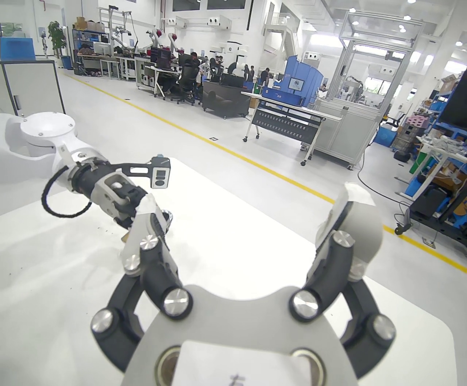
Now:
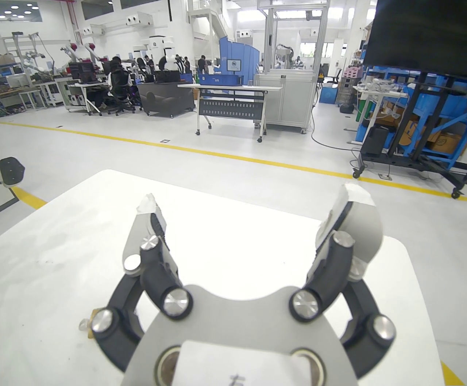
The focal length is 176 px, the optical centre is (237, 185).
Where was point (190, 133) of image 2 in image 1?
[238, 138]
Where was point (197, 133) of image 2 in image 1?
[244, 140]
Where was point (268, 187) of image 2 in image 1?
[301, 214]
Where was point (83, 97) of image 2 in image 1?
[153, 79]
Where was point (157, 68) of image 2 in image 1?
[225, 71]
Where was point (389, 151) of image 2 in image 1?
[441, 217]
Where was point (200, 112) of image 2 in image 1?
[253, 121]
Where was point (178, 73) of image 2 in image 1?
[243, 80]
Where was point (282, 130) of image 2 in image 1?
[328, 160]
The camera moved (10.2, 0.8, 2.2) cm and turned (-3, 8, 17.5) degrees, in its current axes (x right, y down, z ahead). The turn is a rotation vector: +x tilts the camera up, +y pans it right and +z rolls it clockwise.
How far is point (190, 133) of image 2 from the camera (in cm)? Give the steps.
Match in image 1: (238, 138)
Lens distortion: small
Corrected for the turn = (238, 138) rotated by (3, -8, -17.5) degrees = (197, 133)
Disparity in x = 197 − 190 = 7 px, too small to triangulate
Estimated depth ≈ 297.4 cm
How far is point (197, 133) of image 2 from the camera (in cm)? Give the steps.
Match in image 1: (244, 140)
Lens distortion: small
Corrected for the turn = (244, 140) rotated by (3, -8, -17.5) degrees = (204, 133)
Disparity in x = 204 − 197 = 7 px, too small to triangulate
Estimated depth ≈ 287.9 cm
